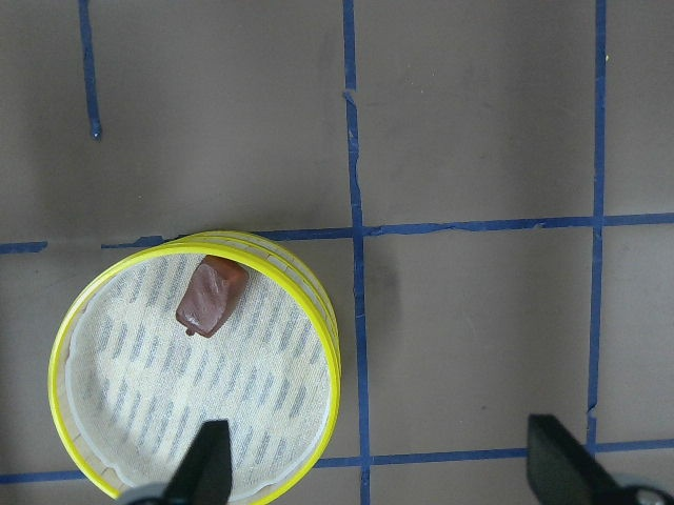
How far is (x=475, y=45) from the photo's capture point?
17.61 inches

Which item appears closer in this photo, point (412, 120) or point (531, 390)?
point (412, 120)

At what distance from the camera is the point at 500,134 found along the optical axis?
0.46 metres

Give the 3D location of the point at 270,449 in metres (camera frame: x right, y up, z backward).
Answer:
(-0.057, -0.162, -0.405)

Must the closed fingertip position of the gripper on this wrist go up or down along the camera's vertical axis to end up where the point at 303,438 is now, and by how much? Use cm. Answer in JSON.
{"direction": "down", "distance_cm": 9.4}

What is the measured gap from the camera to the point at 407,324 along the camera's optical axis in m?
0.48

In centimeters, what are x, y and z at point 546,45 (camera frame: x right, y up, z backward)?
(19.1, 19.2, -44.8)

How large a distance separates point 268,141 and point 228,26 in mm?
107

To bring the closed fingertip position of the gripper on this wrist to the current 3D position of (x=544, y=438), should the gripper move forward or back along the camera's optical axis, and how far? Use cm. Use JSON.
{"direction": "back", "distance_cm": 2.7}

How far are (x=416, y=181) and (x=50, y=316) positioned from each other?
380 mm

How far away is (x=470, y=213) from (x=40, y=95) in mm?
415

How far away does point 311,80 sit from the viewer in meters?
0.45

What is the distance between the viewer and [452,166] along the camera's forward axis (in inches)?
18.25

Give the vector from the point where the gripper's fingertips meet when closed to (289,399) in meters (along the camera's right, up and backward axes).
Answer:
(-0.053, -0.062, -0.241)

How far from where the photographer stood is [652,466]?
1.669ft

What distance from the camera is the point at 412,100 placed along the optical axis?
17.86 inches

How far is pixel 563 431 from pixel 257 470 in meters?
0.33

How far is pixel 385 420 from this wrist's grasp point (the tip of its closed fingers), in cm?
35.8

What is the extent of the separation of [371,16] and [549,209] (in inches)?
9.70

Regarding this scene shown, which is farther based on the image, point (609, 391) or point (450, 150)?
point (609, 391)

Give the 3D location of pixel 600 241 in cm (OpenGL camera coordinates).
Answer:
(25.6, 1.2, -47.6)

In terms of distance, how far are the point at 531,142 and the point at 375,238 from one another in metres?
0.17

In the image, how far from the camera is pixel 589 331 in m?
0.49

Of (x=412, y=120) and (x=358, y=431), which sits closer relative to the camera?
(x=412, y=120)

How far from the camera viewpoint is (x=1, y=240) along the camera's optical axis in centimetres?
46.8
